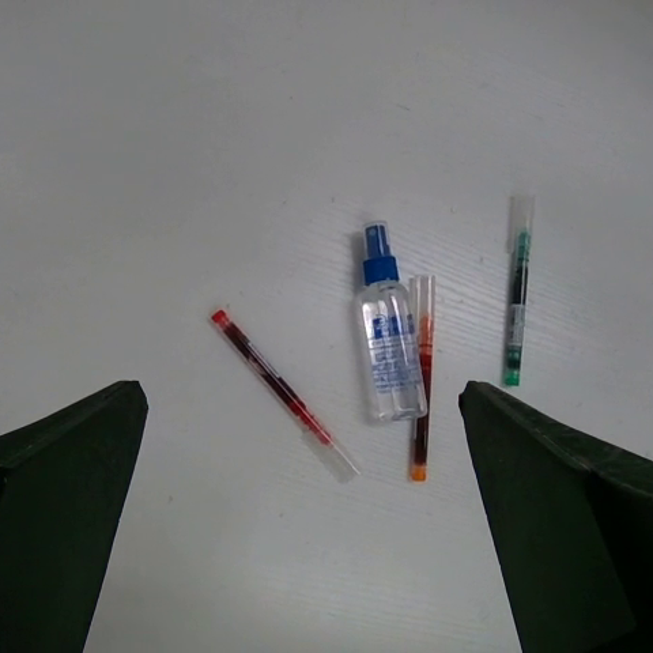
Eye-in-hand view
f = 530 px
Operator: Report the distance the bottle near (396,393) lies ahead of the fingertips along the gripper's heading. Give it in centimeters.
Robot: Roughly 10.2 cm
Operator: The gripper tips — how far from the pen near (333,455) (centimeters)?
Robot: Roughly 21.6 cm
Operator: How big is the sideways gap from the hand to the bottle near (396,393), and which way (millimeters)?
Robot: Right: 52 mm
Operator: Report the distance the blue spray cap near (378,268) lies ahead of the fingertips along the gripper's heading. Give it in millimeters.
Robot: Roughly 169 mm
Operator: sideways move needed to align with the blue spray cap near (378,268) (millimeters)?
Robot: Right: 42 mm
